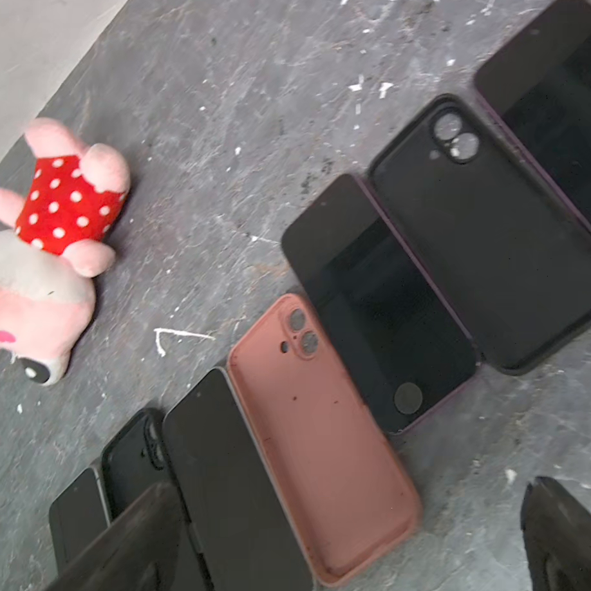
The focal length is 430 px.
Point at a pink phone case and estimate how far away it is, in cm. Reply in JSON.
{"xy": [345, 485], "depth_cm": 25.1}
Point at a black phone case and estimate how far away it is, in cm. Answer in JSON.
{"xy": [525, 276], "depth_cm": 22.9}
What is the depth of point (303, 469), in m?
0.27
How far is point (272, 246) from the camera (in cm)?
32.0
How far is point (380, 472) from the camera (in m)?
0.24
